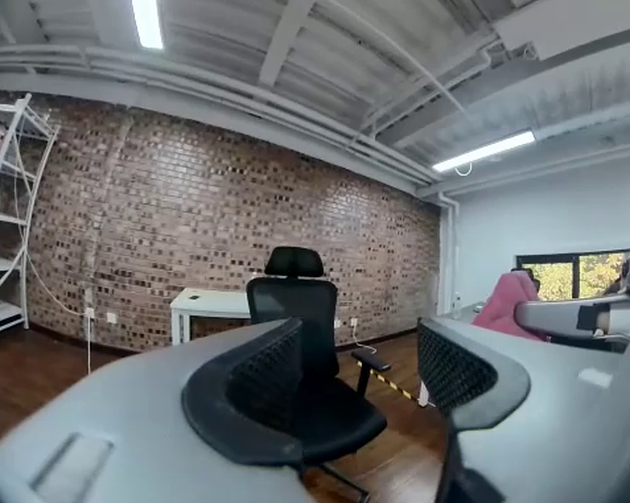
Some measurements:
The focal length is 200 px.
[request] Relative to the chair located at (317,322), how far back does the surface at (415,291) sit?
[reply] 5.9 feet
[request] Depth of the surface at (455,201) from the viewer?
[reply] 8.6 feet
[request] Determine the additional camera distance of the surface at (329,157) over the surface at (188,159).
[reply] 1.9 feet
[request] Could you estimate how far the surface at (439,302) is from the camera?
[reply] 10.2 feet
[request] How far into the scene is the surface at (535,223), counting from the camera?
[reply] 5.7 feet
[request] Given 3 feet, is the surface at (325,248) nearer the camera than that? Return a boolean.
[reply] false
